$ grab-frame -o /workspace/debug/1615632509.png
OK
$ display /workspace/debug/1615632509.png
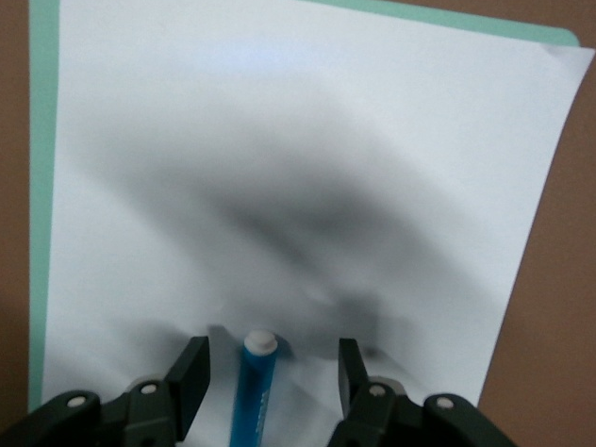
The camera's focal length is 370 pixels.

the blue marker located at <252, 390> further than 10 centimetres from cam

Yes

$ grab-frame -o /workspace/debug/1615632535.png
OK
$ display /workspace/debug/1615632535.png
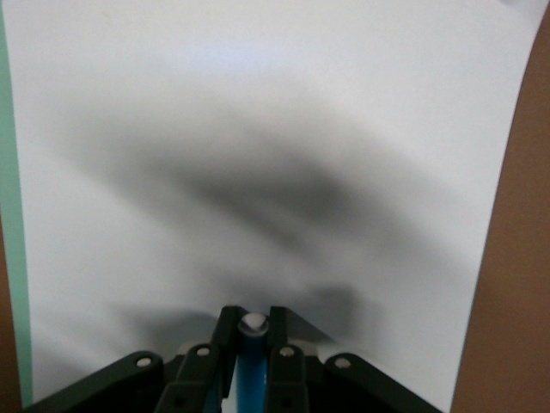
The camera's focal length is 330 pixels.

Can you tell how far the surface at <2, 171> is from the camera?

14.8 centimetres

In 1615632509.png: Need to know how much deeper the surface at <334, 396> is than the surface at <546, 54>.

3.2 centimetres

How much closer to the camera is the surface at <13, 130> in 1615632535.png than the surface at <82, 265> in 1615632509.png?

2.5 centimetres

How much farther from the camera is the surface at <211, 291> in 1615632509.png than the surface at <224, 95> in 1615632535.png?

3.1 centimetres

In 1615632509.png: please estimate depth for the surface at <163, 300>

17.0 centimetres

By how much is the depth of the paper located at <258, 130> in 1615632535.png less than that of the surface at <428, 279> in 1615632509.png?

2.3 centimetres

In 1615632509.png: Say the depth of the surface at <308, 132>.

15.3 centimetres

